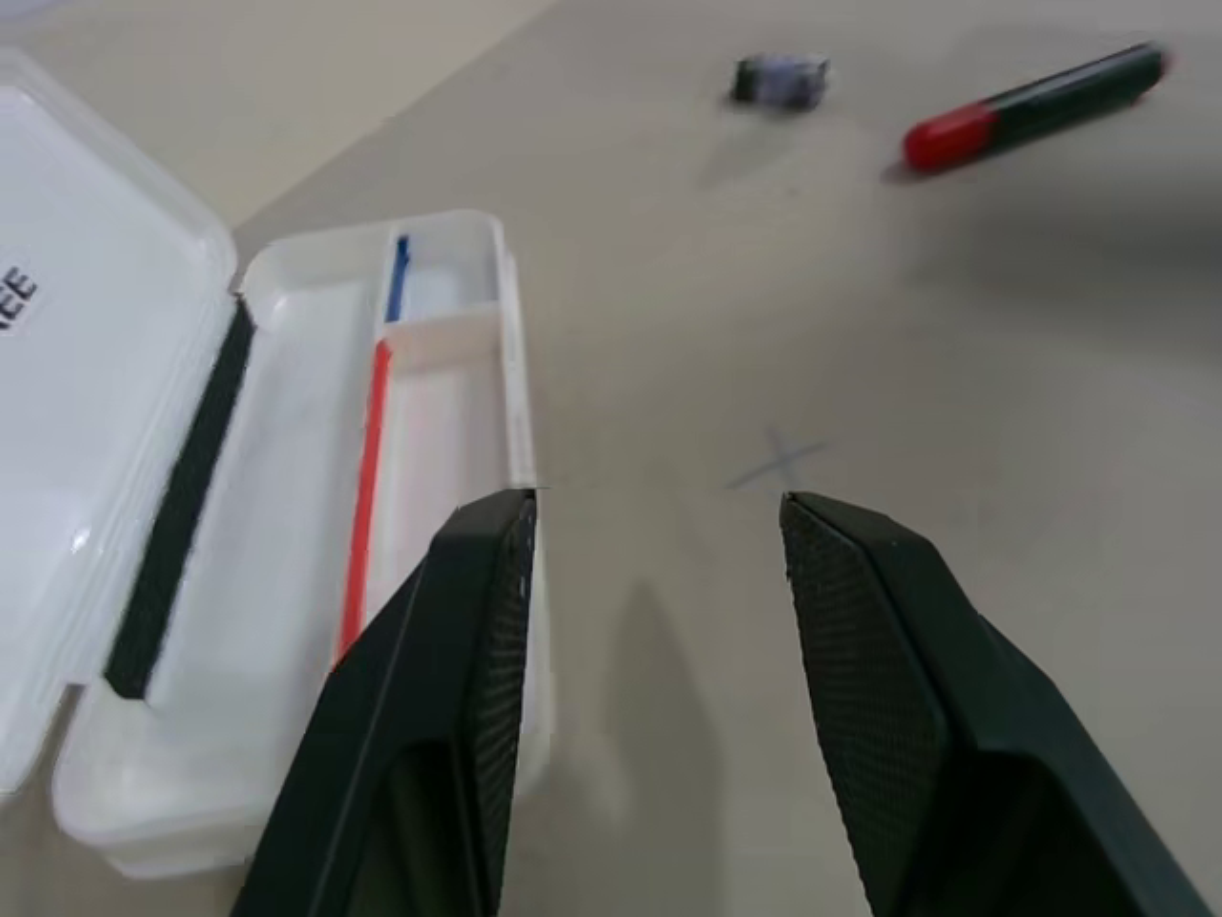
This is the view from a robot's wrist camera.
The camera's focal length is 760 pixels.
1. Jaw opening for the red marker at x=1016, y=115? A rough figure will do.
The red marker at x=1016, y=115 measures 0.02 m across.
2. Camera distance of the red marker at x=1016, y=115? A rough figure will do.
Relative to the camera, the red marker at x=1016, y=115 sits at a depth of 0.28 m.
